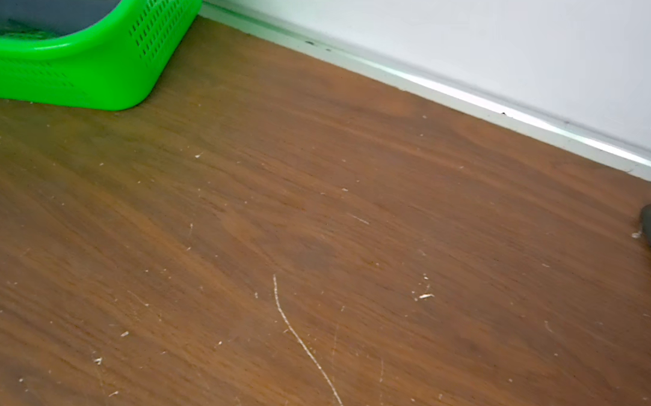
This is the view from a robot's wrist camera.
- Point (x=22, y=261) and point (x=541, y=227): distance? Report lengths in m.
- Estimated: 0.459 metres.
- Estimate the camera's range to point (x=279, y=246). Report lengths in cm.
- That's 36.5 centimetres.
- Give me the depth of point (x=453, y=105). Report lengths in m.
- About 0.439 metres.
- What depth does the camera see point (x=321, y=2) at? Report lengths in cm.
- It's 48.3 centimetres away.
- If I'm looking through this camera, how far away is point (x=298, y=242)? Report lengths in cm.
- It's about 36.5 centimetres away.
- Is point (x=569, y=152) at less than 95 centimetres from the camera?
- yes
